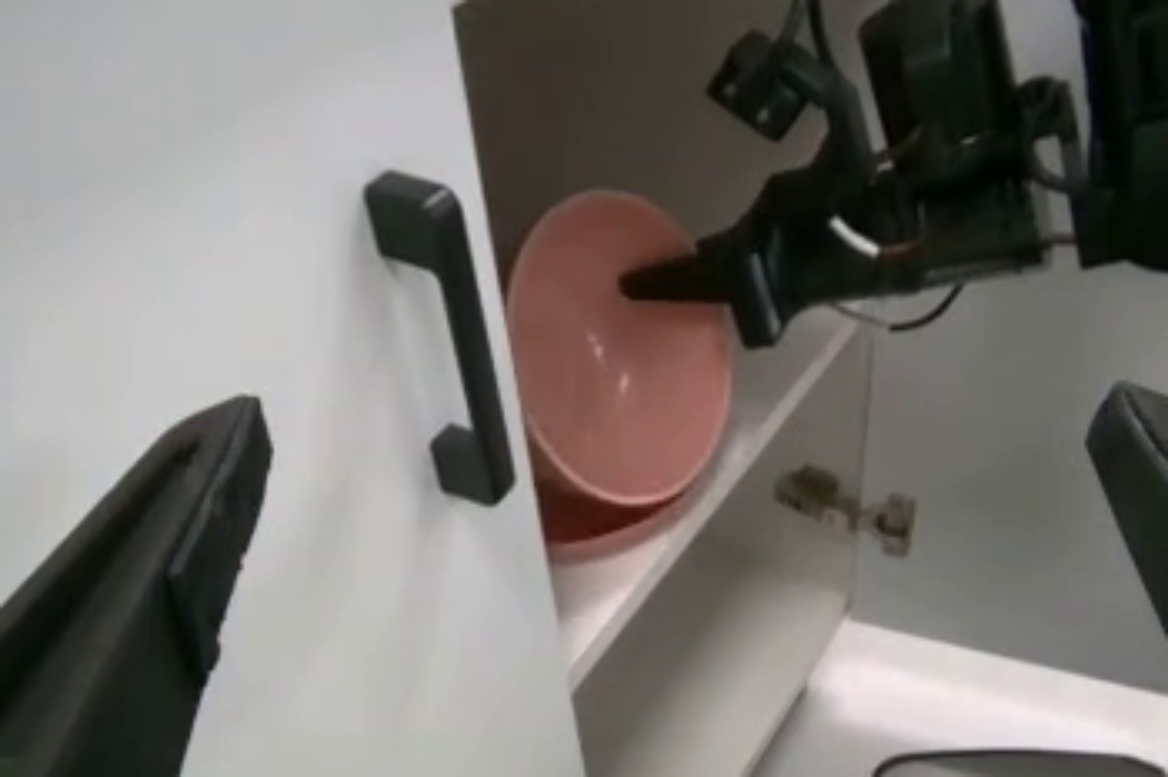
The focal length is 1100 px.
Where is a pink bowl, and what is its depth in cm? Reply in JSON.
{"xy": [625, 361], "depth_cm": 54.9}
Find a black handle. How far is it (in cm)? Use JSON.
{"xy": [418, 215], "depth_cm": 26.7}
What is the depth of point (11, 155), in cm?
19.2
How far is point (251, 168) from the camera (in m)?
0.238
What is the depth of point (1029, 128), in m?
0.424
